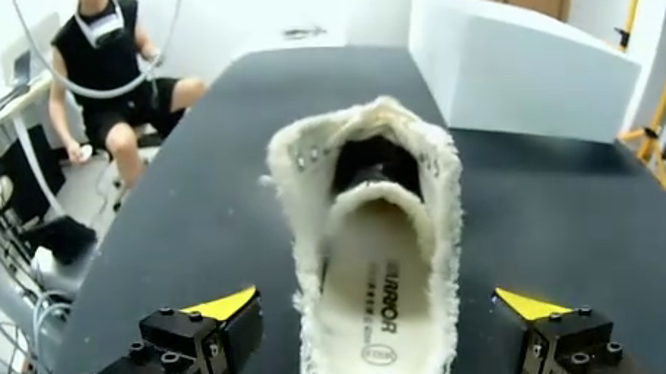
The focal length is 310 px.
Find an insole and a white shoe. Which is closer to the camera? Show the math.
Insole: pixel (380, 338), depth ≈ 14.3 cm
White shoe: pixel (393, 161), depth ≈ 19.8 cm
Compare the depths: 14.3 < 19.8
Closer: insole
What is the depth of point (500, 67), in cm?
31.7
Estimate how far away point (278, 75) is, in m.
0.500
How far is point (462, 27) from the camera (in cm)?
30.0
